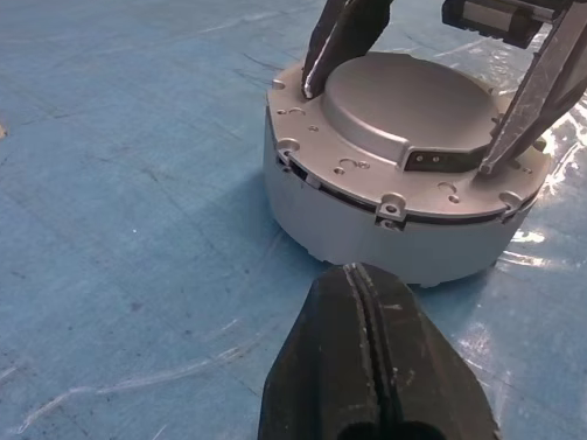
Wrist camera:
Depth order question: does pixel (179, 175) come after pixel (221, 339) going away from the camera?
Yes
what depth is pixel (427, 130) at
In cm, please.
13.3
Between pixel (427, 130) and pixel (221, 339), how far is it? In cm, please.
8.3
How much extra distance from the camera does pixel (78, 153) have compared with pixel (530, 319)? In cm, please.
4.0
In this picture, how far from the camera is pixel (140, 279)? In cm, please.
13.6
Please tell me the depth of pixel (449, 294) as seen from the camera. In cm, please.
14.5
